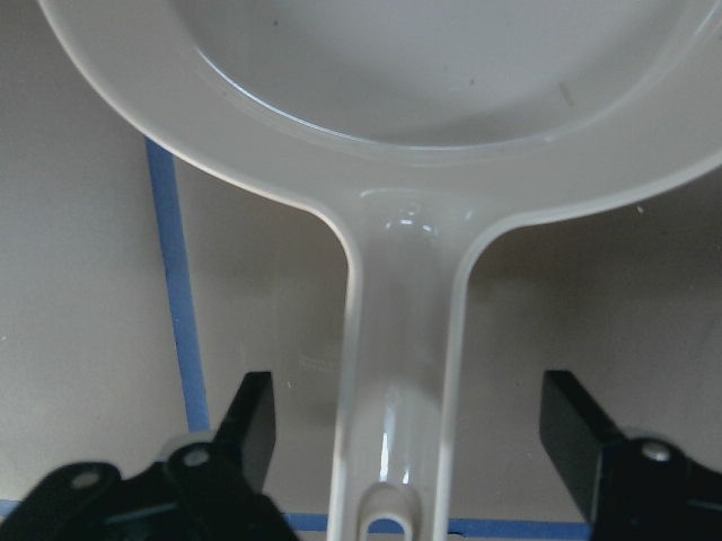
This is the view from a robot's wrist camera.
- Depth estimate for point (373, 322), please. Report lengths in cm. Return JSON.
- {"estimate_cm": 15.5}
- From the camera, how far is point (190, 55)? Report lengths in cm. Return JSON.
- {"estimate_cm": 17.2}
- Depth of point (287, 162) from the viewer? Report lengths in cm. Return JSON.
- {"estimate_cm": 16.3}
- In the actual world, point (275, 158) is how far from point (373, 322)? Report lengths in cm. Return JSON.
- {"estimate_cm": 5.9}
